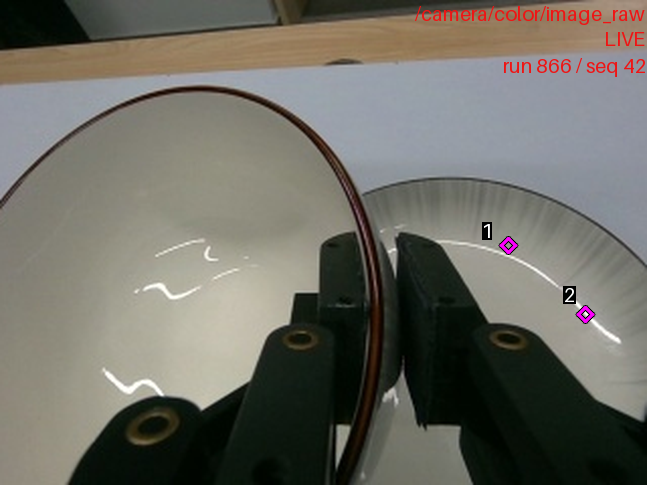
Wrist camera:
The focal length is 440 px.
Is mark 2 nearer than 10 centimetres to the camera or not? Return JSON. {"answer": false}
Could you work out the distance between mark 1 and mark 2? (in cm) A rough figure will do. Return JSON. {"answer_cm": 4}
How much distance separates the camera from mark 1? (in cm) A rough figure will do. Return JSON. {"answer_cm": 21}
